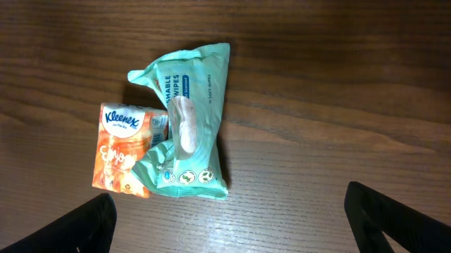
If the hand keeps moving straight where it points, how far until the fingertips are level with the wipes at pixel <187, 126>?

approximately 3.0 inches

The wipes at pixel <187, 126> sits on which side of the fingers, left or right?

left

